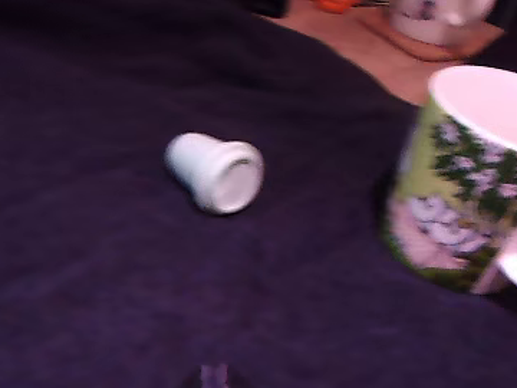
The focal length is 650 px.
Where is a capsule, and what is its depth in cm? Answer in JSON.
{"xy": [216, 171], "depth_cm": 30.0}
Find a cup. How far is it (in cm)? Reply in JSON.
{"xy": [493, 183], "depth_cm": 26.7}
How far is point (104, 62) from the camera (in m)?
0.41
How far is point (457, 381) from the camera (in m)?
0.26
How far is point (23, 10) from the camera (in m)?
0.41
